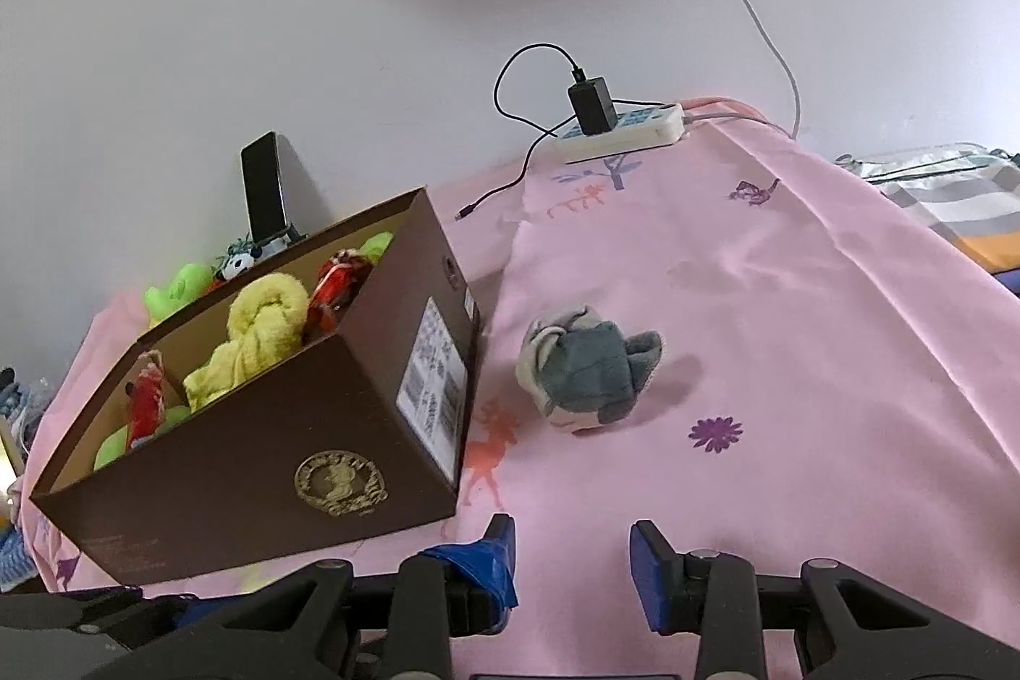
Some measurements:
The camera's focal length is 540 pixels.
The distance from the camera to the brown cardboard box at <344, 442> is 219 millimeters.
The distance from the camera to the power strip is 595 millimeters.
The distance from the camera to the pink cloth at <850, 393> is 235 millimeters.
The distance from the camera to the grey soft toy is 242 millimeters.
Width-wise, the grey soft toy comes in at 61 millimeters.
